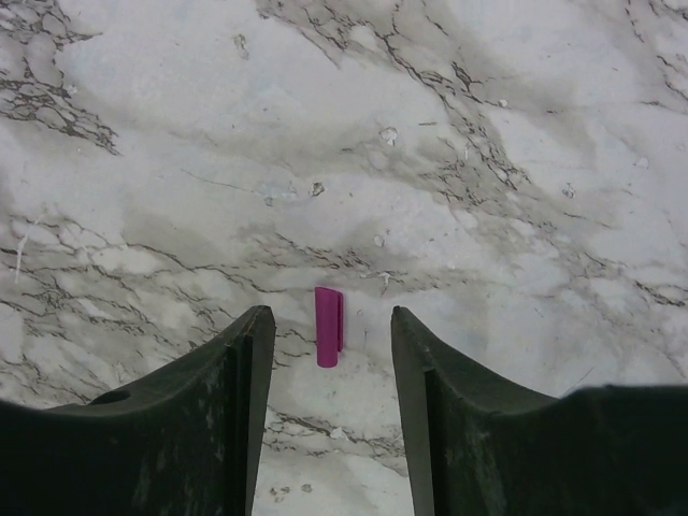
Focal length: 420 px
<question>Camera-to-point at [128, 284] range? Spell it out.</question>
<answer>twenty-two centimetres</answer>
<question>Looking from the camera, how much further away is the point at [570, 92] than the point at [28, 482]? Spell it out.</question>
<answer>seventeen centimetres</answer>
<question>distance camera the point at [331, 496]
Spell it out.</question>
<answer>twenty-four centimetres</answer>
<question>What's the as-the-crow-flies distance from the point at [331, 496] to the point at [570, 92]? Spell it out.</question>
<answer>twenty-five centimetres</answer>
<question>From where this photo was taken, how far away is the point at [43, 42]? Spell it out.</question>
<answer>twenty-one centimetres</answer>
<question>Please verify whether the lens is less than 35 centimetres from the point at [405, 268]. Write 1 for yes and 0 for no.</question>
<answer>1</answer>
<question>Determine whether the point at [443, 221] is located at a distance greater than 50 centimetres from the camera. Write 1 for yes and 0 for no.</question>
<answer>0</answer>
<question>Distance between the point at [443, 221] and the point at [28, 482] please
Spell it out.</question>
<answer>twenty centimetres</answer>
